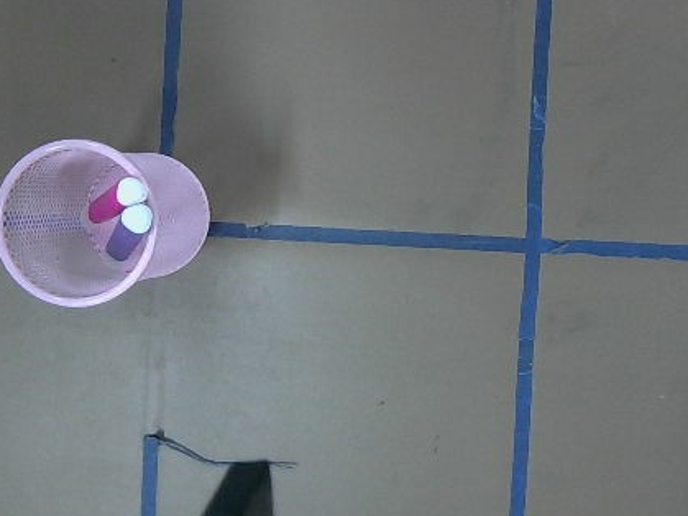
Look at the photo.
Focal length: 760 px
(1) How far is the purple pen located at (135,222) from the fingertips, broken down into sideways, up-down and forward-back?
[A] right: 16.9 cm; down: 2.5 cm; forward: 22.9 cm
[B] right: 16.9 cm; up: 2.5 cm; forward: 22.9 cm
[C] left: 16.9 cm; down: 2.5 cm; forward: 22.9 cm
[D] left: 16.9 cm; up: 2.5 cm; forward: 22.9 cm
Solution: [D]
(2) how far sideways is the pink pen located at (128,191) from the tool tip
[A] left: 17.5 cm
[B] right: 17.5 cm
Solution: [A]
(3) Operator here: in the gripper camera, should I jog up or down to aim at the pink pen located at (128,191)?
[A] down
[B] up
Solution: [B]
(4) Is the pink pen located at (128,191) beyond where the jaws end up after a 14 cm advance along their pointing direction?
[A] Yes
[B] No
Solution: [A]
